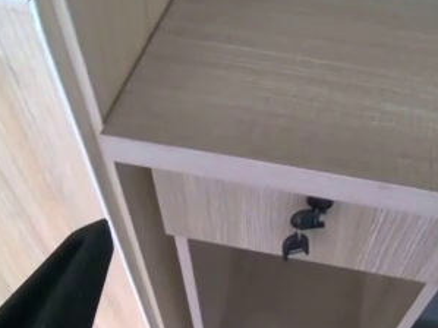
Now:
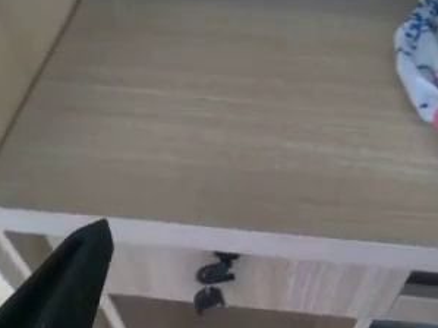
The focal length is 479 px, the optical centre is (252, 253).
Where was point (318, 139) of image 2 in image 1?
[416, 105]
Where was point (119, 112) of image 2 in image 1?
[231, 65]
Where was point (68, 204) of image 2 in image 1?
[182, 140]
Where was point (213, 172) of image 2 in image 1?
[318, 124]
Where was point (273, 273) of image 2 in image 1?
[358, 228]
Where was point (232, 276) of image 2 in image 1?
[322, 223]
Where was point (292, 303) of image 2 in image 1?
[368, 263]
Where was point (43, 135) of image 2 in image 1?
[162, 80]
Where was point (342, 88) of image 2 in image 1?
out of view
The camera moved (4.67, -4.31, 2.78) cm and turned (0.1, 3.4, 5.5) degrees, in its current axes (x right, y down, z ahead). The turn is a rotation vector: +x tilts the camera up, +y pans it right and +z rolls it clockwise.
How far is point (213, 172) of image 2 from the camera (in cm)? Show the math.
Match in image 1: (318, 124)
Lens distortion: small
Corrected for the turn = (318, 124) rotated by (-0.1, -3.4, -5.5) degrees = (277, 121)
Disparity in x = 277 - 213 = 64 px
Pixels from centre = 277 - 252 = 25 px
Depth = (focal length · move right - pixels from centre · move ahead) / disparity = (479 · 4.67 - 25 · 2.78) / 64 = (2236.93 - 69.5) / 64 = 2167.43 / 64 = 33.9 cm
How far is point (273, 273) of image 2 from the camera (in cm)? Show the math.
Match in image 1: (358, 228)
Lens distortion: small
Corrected for the turn = (358, 228) rotated by (-0.1, -3.4, -5.5) degrees = (326, 221)
Disparity in x = 326 - 273 = 53 px
Pixels from centre = 326 - 252 = 74 px
Depth = (focal length · move right - pixels from centre · move ahead) / disparity = (479 · 4.67 - 74 · 2.78) / 53 = (2236.93 - 205.72) / 53 = 2031.21 / 53 = 38.3 cm
